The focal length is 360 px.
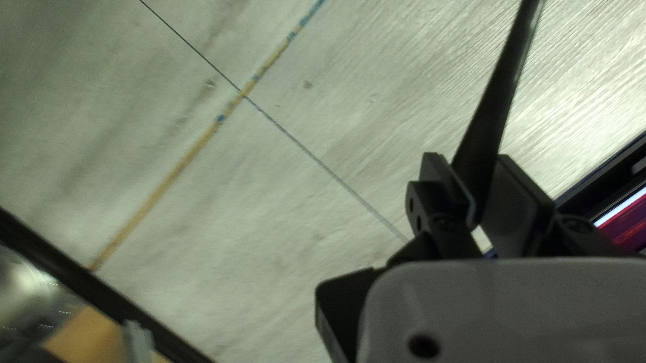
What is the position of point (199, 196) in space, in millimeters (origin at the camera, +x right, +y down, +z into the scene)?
(-133, 16, 398)

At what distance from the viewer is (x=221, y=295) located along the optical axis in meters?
0.443

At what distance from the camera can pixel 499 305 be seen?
0.071 m

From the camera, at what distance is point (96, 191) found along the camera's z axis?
40.3cm

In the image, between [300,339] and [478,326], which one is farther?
[300,339]

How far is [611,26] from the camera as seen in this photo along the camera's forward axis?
319 millimetres

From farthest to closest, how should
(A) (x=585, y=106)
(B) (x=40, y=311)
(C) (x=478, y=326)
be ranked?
(B) (x=40, y=311) → (A) (x=585, y=106) → (C) (x=478, y=326)

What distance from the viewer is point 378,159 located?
37.3cm

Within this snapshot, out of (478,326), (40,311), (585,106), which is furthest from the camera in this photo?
(40,311)

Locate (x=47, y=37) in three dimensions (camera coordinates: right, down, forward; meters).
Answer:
(-0.264, -0.139, 0.349)

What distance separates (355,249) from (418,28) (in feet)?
0.773

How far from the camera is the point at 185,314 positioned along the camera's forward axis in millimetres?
457

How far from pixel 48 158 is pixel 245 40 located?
0.255m

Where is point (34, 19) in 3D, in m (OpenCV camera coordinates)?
(-0.272, -0.154, 0.344)

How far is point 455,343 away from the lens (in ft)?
0.213

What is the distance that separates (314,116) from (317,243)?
0.145 meters

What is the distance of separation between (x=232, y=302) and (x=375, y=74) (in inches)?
12.40

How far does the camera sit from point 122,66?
0.355 m

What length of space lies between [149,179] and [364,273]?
35.2 centimetres

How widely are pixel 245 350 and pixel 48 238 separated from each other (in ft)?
0.924

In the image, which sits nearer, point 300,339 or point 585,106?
point 585,106

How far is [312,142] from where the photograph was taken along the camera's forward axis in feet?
1.216
